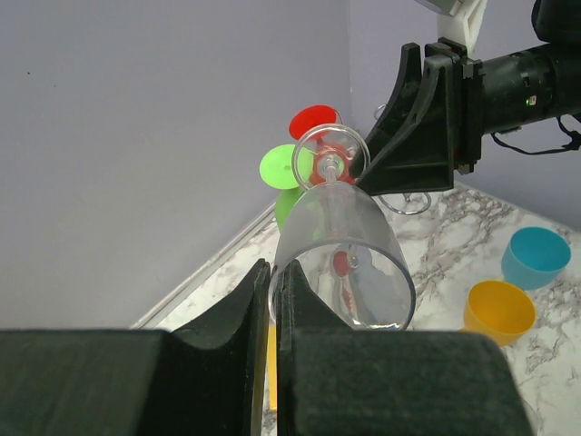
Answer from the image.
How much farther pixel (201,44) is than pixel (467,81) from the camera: 346 mm.
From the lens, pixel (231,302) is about 96 mm away.
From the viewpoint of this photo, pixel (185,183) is 690 mm away.
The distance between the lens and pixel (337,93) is 915 mm.
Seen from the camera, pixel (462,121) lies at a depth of 261 mm.
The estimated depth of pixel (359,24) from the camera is 807 mm.
